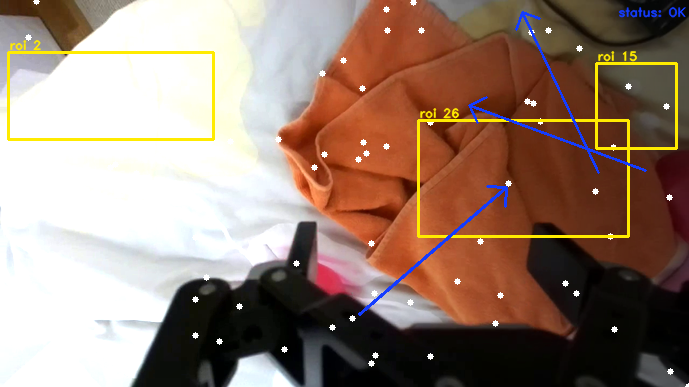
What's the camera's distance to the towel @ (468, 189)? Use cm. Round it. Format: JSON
{"result_cm": 38}

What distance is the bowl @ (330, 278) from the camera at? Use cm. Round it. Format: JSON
{"result_cm": 47}

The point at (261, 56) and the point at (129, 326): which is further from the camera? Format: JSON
{"result": "point at (129, 326)"}

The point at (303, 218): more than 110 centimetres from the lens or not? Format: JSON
{"result": false}

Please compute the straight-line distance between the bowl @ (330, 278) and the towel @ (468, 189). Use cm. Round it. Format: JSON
{"result_cm": 20}

